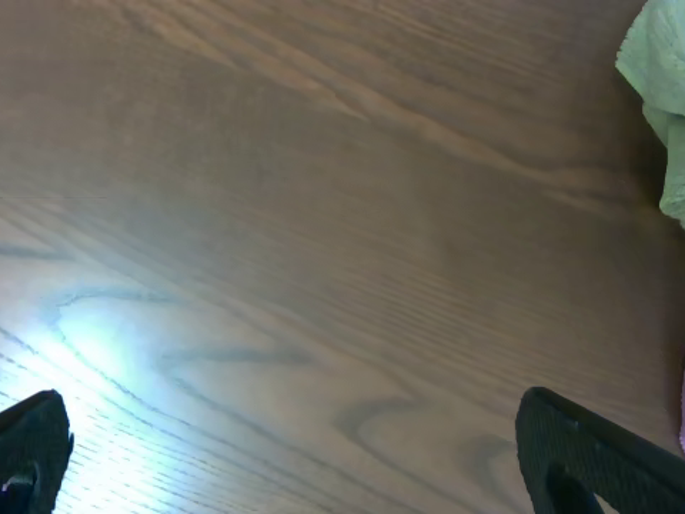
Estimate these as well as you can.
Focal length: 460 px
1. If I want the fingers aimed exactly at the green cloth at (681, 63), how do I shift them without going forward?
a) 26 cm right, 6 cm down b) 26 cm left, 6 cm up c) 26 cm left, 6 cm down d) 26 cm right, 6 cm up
d)
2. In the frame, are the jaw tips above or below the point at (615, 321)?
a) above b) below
b)
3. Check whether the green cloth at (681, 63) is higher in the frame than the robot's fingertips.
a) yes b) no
a)
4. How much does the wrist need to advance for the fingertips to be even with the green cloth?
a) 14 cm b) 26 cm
b)
